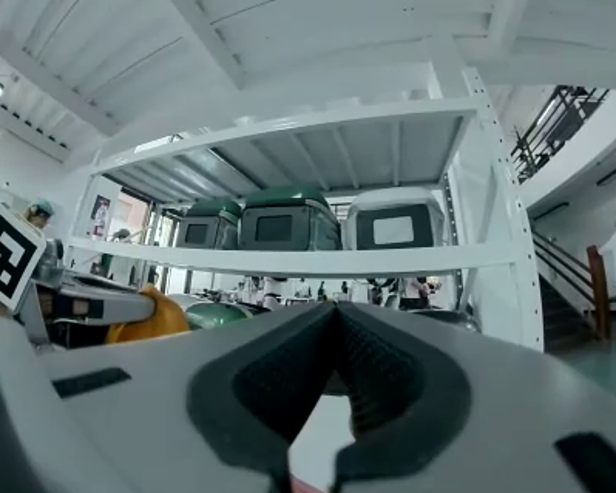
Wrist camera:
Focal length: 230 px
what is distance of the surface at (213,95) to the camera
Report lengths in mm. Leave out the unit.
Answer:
1666
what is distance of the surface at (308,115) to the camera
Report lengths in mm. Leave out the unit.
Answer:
639
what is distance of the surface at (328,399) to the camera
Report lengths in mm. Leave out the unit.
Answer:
670
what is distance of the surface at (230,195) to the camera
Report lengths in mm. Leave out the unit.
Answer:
1406
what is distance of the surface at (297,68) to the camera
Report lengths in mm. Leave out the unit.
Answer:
1376
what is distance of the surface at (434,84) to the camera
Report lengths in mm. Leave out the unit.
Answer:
1019
